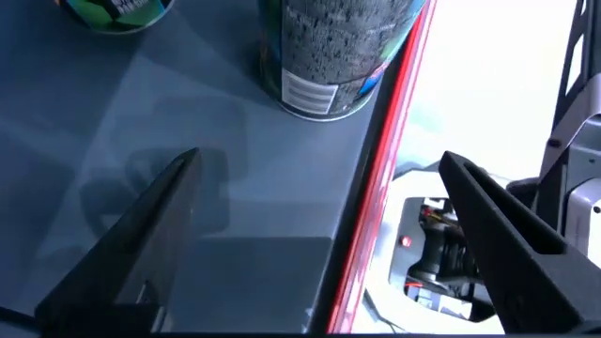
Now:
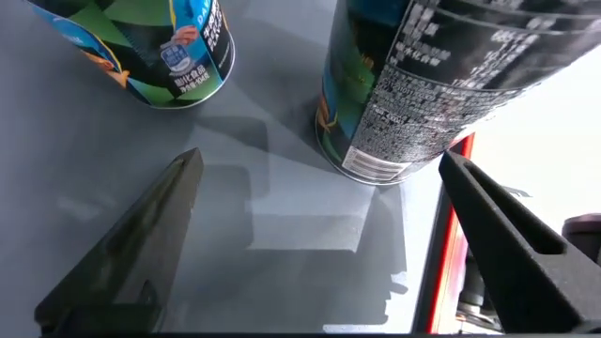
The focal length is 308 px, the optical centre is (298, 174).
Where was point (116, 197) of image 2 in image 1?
[52, 119]
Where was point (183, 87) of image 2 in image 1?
[120, 7]
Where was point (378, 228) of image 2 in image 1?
[310, 156]
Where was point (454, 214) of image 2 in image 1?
[380, 147]
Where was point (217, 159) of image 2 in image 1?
[157, 86]
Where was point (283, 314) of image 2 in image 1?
[215, 230]
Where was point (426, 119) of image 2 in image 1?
[331, 18]
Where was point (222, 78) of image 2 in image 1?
[163, 4]
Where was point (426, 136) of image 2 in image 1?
[339, 44]
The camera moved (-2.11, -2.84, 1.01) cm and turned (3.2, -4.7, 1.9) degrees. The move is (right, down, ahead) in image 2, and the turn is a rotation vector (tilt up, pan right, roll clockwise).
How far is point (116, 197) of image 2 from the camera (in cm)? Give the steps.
Same point in image 1: (52, 119)
Lens distortion: small
Corrected for the turn = (52, 119) rotated by (-3.2, 4.7, -1.9) degrees = (91, 146)
Shift in y = 146 - 197 = -51 px
Pixels from centre = 146 - 174 = -28 px
Depth = (focal length * move down - pixels from centre * move ahead) / shift = (308 * (-2.84) - (-28) * 1.01) / (-51) = (-874.72 - (-28.28)) / (-51) = -846.44 / (-51) = 16.6 cm
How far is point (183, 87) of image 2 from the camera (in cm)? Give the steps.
Same point in image 1: (120, 7)
Lens distortion: small
Corrected for the turn = (120, 7) rotated by (-3.2, 4.7, -1.9) degrees = (152, 40)
Shift in y = 40 - 87 = -47 px
Pixels from centre = 40 - 174 = -134 px
Depth = (focal length * move down - pixels from centre * move ahead) / shift = (308 * (-2.84) - (-134) * 1.01) / (-47) = (-874.72 - (-135.34)) / (-47) = -739.38 / (-47) = 15.7 cm
